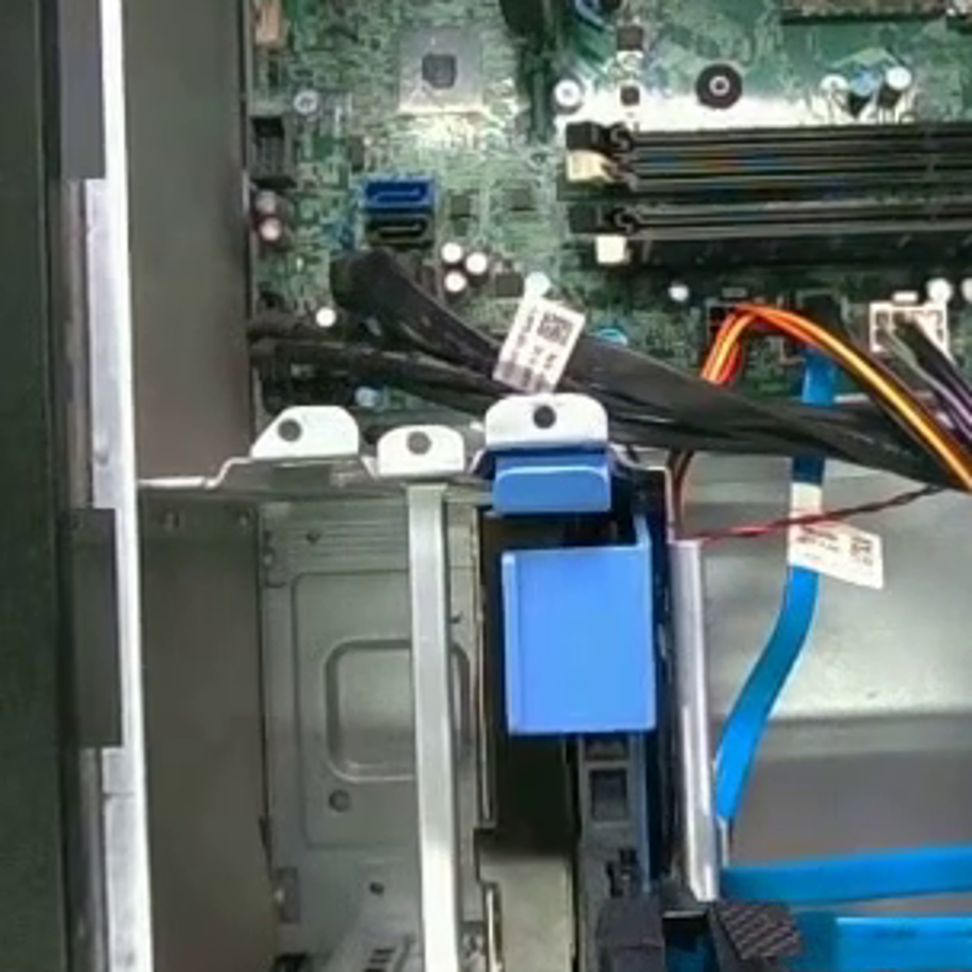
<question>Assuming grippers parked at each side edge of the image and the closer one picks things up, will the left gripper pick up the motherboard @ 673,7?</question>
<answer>No.</answer>
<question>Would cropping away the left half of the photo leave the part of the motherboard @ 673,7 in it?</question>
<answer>Yes.</answer>
